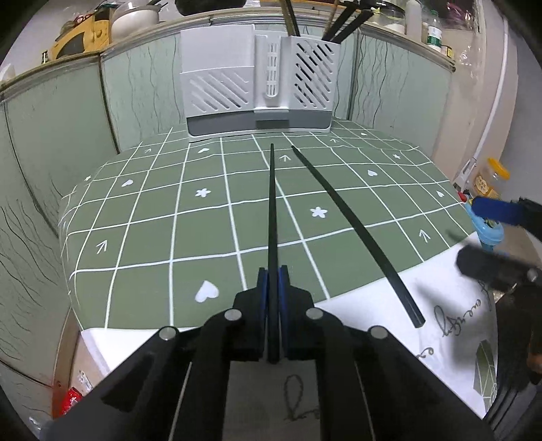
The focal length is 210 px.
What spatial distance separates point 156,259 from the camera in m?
0.134

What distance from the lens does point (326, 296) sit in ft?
0.396

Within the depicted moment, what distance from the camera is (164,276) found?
125 millimetres

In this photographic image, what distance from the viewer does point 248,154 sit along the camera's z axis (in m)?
0.245

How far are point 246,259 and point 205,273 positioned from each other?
29 millimetres

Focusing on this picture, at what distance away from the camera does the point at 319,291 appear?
0.406 ft

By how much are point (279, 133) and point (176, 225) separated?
0.225 metres

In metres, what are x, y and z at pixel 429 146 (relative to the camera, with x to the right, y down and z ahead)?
(0.663, -0.327, 0.640)

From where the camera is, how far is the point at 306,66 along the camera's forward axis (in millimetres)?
242

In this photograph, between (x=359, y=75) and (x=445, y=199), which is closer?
(x=445, y=199)

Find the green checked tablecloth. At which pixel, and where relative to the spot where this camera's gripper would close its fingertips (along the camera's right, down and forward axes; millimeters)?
(152, 210), offset (-110, -48, 41)

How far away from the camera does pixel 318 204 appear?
0.590 feet

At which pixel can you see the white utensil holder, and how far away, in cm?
[256,84], 25.5 cm

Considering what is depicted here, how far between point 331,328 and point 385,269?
0.086m

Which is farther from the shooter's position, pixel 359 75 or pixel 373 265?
pixel 359 75

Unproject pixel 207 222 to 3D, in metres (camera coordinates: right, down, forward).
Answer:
(-0.051, -0.002, 0.163)

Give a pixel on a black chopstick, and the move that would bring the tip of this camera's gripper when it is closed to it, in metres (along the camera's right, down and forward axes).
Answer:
[272,204], offset (0.002, -0.052, 0.045)

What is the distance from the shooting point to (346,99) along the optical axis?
0.562m

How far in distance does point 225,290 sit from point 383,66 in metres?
0.753

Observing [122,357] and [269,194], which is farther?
[269,194]
